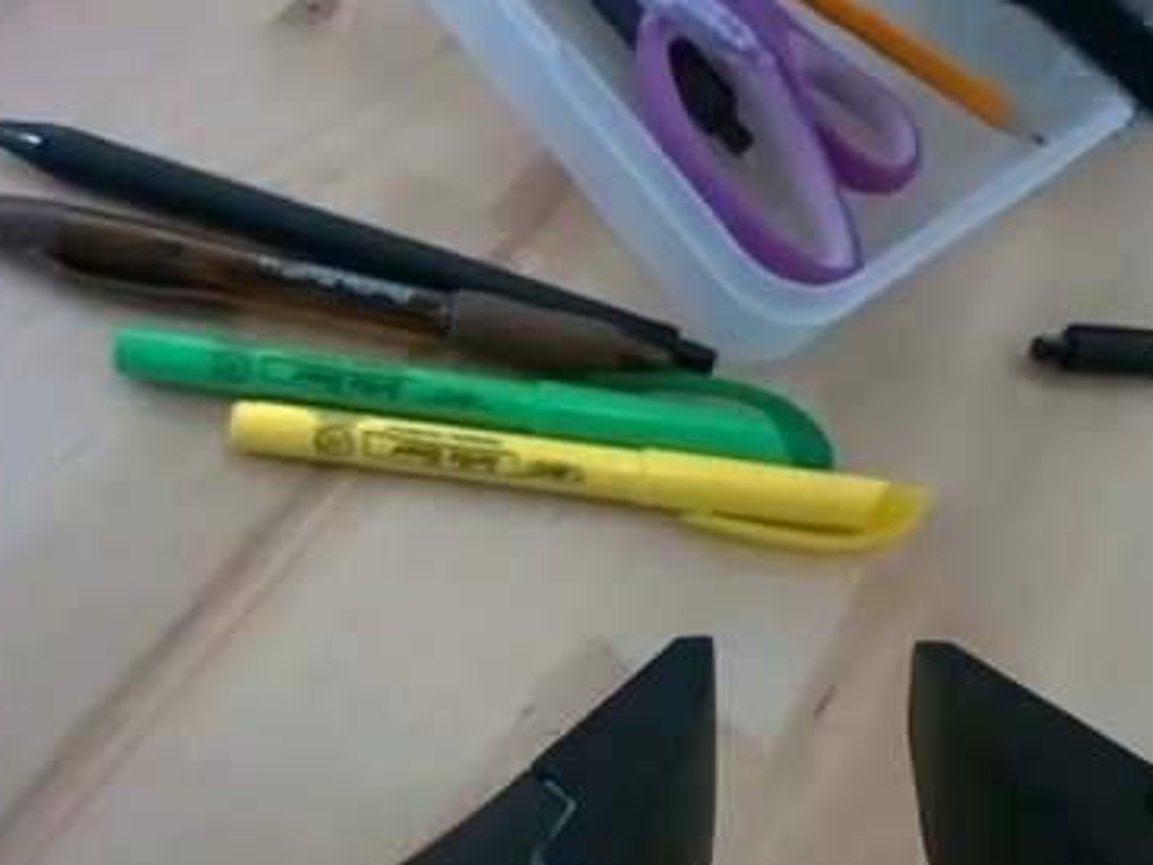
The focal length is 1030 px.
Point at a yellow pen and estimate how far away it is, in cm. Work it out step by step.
Location: (555, 470)
Edge pixels: (230, 431), (914, 525)
Size in pixels = sqrt((914 - 230)**2 + (525 - 431)**2) = 690 px
True size ~ 13.8 cm
Distance = focal length * true size / size in pixels = 1030 * 13.8 / 690 = 20.6 cm
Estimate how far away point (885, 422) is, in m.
0.240
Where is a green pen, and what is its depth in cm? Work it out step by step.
Location: (460, 400)
Edge pixels: (114, 347), (818, 429)
Size in pixels = sqrt((818 - 114)**2 + (429 - 347)**2) = 709 px
True size ~ 13.7 cm
Distance = focal length * true size / size in pixels = 1030 * 13.7 / 709 = 19.9 cm
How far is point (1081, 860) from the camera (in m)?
0.065
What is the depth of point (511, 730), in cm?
18.8
